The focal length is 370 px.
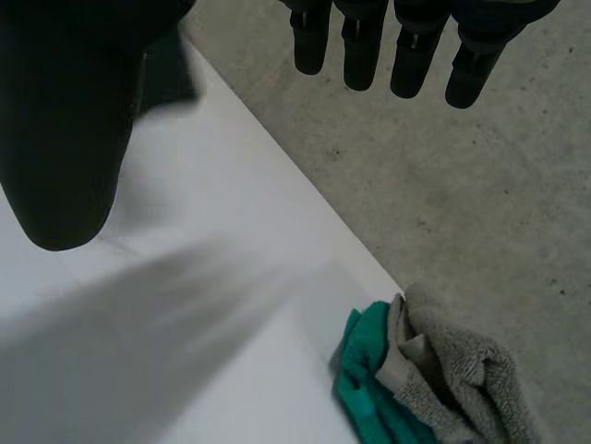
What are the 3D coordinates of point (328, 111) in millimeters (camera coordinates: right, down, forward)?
(68, -202, 686)

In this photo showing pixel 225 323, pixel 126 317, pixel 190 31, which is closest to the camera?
pixel 126 317

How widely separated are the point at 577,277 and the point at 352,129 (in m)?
0.45

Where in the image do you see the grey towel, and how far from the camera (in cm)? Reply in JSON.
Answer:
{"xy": [462, 371], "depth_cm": 25.5}

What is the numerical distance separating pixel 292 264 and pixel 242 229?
74 millimetres

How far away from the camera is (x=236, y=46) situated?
726mm

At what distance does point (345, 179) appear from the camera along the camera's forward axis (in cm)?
69.6

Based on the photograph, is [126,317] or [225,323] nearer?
[126,317]

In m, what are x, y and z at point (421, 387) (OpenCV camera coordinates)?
(0.098, 0.127, 0.274)

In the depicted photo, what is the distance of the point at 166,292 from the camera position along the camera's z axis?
0.819 feet

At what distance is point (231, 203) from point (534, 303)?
55.4 centimetres

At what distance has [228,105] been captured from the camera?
0.65m

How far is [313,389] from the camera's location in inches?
11.55

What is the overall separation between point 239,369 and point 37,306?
0.13 metres

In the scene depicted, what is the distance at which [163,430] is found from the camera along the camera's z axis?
187mm

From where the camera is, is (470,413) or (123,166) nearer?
(470,413)

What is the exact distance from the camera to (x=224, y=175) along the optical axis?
0.44m

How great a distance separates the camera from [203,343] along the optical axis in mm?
244
